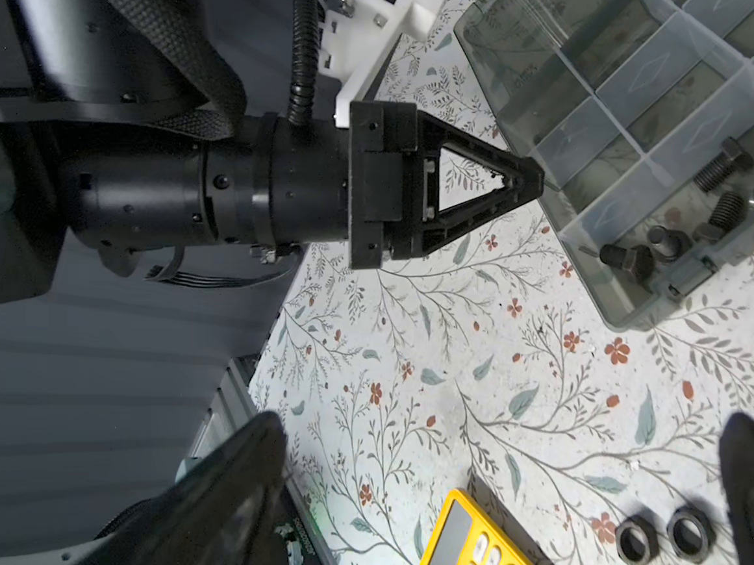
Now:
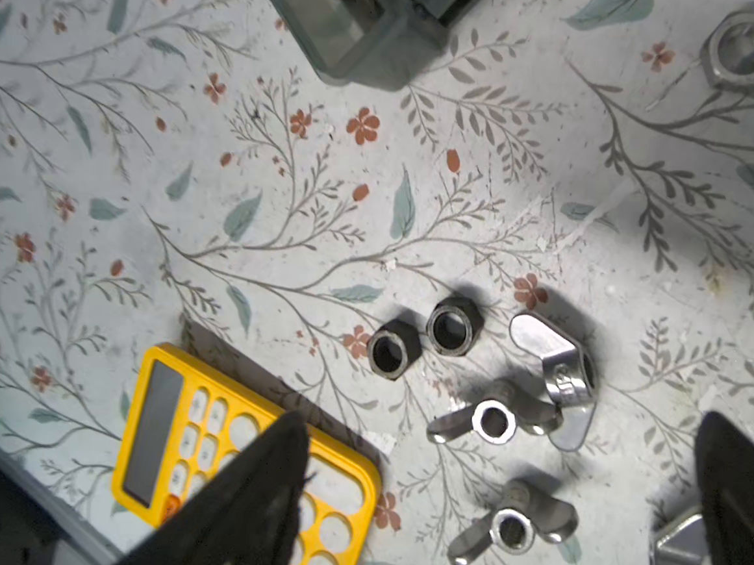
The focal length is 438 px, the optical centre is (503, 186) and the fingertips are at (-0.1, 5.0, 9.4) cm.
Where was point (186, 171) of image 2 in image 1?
[488, 361]
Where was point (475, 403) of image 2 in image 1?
out of view
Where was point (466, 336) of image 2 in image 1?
[701, 546]
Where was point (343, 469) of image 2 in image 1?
out of view
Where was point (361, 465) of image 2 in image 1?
out of view
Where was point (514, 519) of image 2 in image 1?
out of view
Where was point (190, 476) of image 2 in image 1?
out of view
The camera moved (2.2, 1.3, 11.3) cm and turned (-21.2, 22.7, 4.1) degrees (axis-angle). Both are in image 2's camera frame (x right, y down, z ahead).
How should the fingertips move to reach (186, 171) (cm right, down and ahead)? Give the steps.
In image 1: (488, 361)
Lens distortion: small
Without the rotation = (488, 361) rotated by (21.2, -22.7, -4.1) degrees = (316, 203)
Shift in x = 316 - 186 = 130 px
Pixels from centre = 316 - 503 = -187 px
Depth = (focal length · move right - pixels from centre · move ahead) / shift = (438 · 2.2 - (-187) · 11.3) / 130 = (963.6 - (-2113.1)) / 130 = 3076.7 / 130 = 23.7 cm
Right of the camera = (x - centre x) · depth / focal length = (186 - 503) · 23.7 / 438 = -17.2 cm
Down from the camera = (y - centre y) · depth / focal length = (171 - 186) · 23.7 / 438 = -0.8 cm
From the fingertips = (right, down, depth) - fingertips = (-17.2, -0.8, 23.7) - (-0.1, 5.0, 9.4) = (-17.1, -5.8, 14.3) cm
Between the fingers? no
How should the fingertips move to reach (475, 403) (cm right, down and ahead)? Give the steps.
In image 1: out of view, so can't triangulate
Estimated depth ≈ 18.0 cm
Right of the camera ≈ -1.1 cm
Down from the camera ≈ 8.4 cm
From the fingertips = (right, down, depth) - fingertips = (-1.1, 8.4, 18.0) - (-0.1, 5.0, 9.4) = (-1.0, 3.4, 8.6) cm
Between the fingers? no
